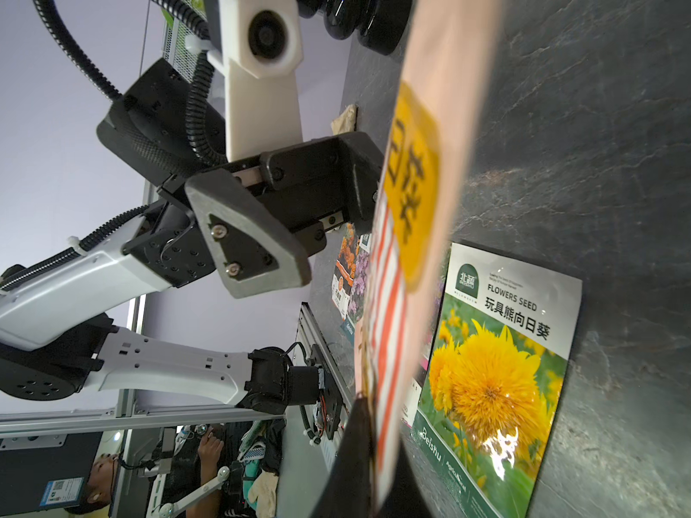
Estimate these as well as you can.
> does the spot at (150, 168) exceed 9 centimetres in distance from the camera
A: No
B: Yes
B: Yes
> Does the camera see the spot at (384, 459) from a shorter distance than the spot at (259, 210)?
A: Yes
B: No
A: Yes
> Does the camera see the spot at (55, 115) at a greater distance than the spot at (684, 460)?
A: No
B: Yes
B: Yes
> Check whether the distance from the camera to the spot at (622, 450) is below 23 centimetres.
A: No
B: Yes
B: Yes
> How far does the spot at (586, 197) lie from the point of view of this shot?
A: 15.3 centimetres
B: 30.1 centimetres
A: 15.3 centimetres
